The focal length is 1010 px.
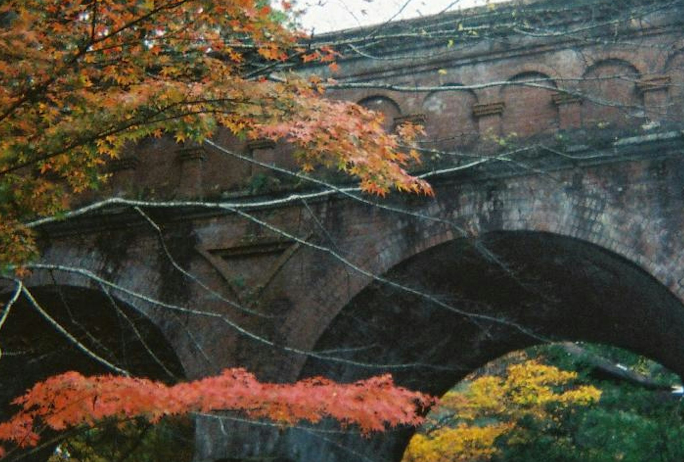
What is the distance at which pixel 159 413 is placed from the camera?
6.15m

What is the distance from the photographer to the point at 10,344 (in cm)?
1089

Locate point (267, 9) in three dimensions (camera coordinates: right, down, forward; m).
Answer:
(-0.41, -1.23, 5.56)

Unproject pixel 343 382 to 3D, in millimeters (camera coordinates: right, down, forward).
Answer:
(21, 1378, 9371)

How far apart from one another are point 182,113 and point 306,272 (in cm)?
408

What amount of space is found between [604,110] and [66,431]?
5198mm

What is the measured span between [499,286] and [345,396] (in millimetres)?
3298

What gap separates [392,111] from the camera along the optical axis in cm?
957

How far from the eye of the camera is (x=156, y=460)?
43.6 feet

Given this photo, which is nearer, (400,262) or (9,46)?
(9,46)

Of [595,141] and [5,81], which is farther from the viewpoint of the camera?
[595,141]

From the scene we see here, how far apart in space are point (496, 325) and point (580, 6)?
10.5ft

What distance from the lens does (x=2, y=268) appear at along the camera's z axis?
626 centimetres

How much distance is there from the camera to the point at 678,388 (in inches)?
639

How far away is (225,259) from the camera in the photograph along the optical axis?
31.0ft

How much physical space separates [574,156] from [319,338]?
2707mm

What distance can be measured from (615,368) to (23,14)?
44.6ft

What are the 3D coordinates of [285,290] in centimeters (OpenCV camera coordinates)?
(-50, 53, 915)

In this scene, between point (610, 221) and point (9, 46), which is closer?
point (9, 46)

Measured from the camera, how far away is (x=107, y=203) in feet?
24.3

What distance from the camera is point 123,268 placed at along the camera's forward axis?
9.64 metres
